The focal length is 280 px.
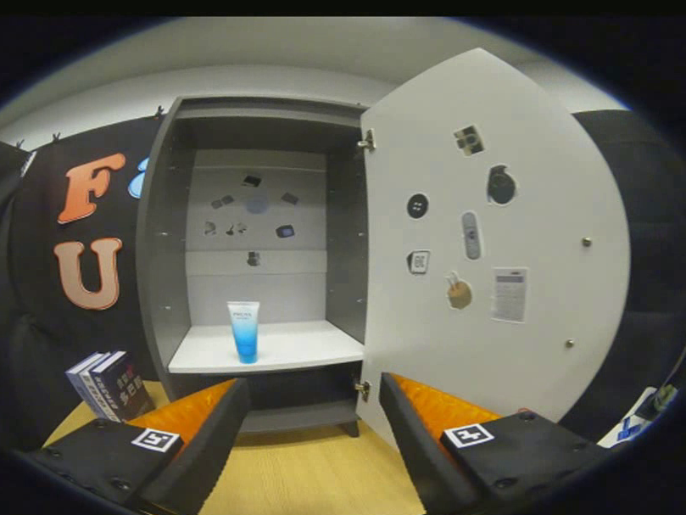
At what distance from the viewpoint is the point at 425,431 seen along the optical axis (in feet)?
0.269

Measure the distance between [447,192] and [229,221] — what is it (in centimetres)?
51.8

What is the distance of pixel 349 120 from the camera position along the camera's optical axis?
0.519 meters

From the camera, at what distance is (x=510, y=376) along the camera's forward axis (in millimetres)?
219

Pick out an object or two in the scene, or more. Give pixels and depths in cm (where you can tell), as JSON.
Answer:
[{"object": "wooden table", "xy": [308, 480], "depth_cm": 34.5}, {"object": "grey cabinet", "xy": [164, 251]}, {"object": "cable", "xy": [675, 368]}]

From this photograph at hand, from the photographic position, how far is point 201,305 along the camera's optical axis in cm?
60.5

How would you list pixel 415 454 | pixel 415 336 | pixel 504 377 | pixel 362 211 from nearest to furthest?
pixel 415 454 < pixel 504 377 < pixel 415 336 < pixel 362 211

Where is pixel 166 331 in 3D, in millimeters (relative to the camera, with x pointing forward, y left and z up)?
(390, 301, -139)

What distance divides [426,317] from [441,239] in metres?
0.116

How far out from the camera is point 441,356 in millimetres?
313

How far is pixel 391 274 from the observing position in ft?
1.360

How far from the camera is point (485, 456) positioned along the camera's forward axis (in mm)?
54

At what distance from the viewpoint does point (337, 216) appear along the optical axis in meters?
0.642

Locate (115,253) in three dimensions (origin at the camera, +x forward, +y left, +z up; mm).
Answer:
(656, 701, 40)

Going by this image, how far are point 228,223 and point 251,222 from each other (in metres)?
0.057

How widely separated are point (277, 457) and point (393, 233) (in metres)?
0.534

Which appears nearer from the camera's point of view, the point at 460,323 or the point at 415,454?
the point at 415,454

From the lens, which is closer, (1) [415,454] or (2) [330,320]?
(1) [415,454]
